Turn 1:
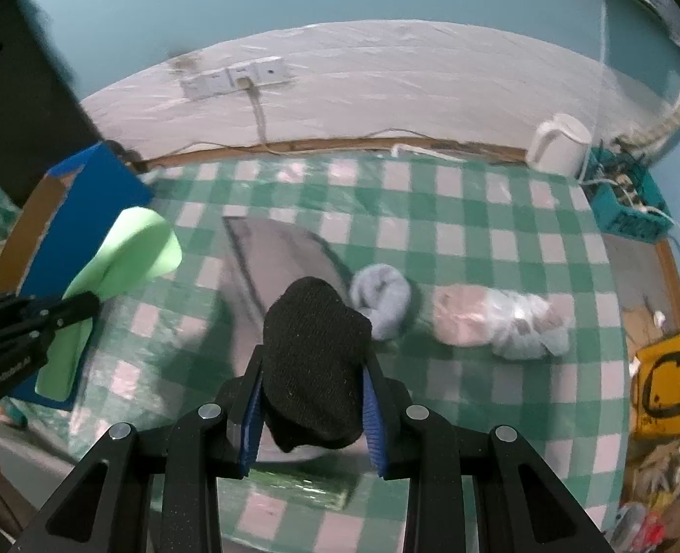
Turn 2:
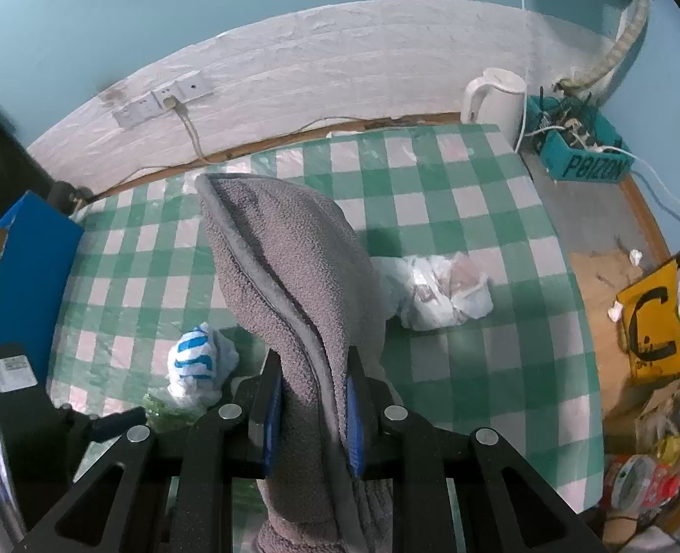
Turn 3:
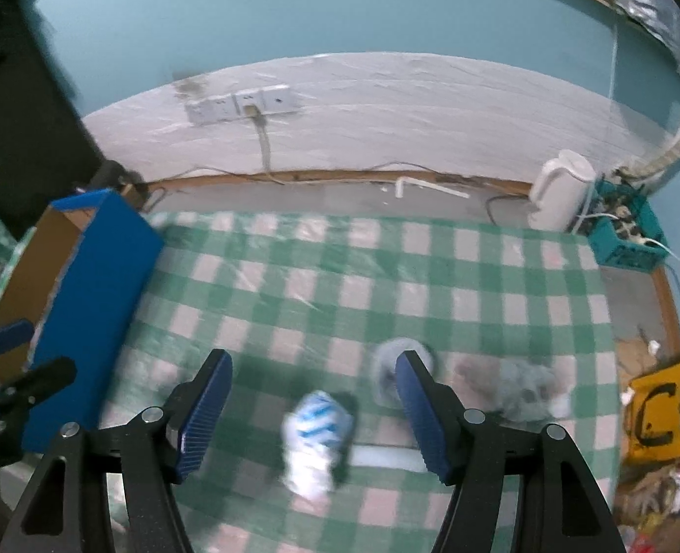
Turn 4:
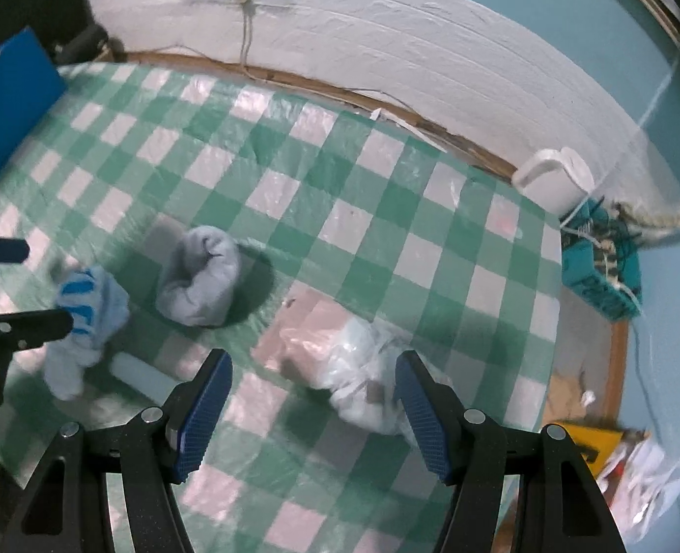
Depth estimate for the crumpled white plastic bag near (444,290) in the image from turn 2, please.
20.0 centimeters

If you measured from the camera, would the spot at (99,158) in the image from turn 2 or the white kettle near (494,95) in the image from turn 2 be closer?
the white kettle near (494,95) in the image from turn 2

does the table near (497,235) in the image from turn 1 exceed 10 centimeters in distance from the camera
yes

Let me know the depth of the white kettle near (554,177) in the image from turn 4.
52.4 centimeters

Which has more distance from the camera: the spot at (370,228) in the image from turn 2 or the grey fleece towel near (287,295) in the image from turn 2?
the spot at (370,228) in the image from turn 2

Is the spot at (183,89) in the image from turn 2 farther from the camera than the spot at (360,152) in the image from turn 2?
yes

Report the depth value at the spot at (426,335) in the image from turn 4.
20.3 centimeters

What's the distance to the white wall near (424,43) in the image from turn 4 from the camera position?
52.4 centimeters

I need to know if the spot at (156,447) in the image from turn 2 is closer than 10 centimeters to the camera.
yes

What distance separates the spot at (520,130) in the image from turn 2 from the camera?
64.7 centimeters

